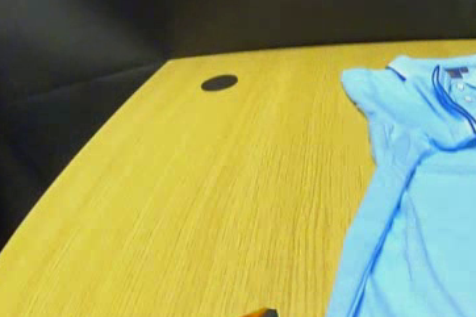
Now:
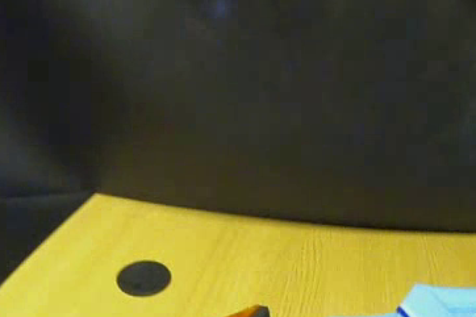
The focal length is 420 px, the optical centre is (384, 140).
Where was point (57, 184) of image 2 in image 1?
[140, 58]
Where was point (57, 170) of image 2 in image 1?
[141, 48]
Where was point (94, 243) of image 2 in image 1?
[184, 77]
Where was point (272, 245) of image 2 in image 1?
[306, 56]
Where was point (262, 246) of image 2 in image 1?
[299, 58]
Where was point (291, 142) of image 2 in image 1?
out of view
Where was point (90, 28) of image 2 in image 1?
out of view
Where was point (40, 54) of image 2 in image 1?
out of view
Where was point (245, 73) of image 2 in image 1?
out of view
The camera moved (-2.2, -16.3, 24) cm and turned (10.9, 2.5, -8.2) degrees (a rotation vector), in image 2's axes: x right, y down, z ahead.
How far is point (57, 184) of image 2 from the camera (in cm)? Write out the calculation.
In image 1: (140, 58)
Lens distortion: too large to triangulate
Depth ≈ 39.5 cm
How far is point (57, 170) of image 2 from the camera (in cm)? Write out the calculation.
In image 1: (141, 48)
Lens distortion: too large to triangulate
Depth ≈ 38.9 cm
